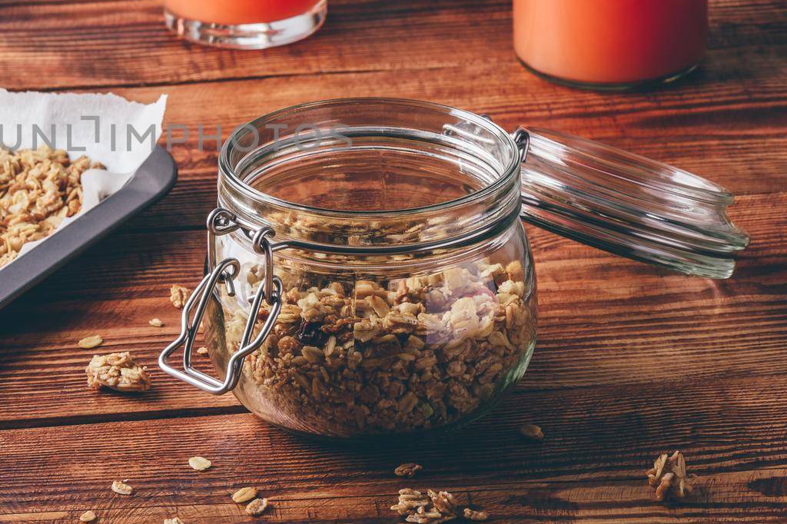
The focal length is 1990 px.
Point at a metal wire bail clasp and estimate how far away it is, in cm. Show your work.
Pixel: (208, 289)
Edge pixels: (200, 389), (247, 230)
Span in pixels = sqrt((247 - 200)**2 + (389 - 230)**2) = 166 px
Actual span ~ 5.3 cm
Distance from the camera = focal length * actual span / span in pixels = 1990 * 5.3 / 166 = 63.5 cm
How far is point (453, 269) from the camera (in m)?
0.634
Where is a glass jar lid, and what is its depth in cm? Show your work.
Pixel: (627, 203)
Edge pixels: (524, 162), (743, 248)
Span in pixels = sqrt((743 - 524)**2 + (248 - 162)**2) = 235 px
Actual span ~ 8.4 cm
Distance from the camera = focal length * actual span / span in pixels = 1990 * 8.4 / 235 = 71.1 cm
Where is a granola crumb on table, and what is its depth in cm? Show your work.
Pixel: (433, 507)
Edge pixels: (393, 505), (487, 515)
Span in pixels = sqrt((487 - 393)**2 + (515 - 505)**2) = 95 px
Actual span ~ 3.0 cm
Distance from the camera = focal length * actual span / span in pixels = 1990 * 3.0 / 95 = 62.8 cm
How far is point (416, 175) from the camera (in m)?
0.694
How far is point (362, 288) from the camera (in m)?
0.626
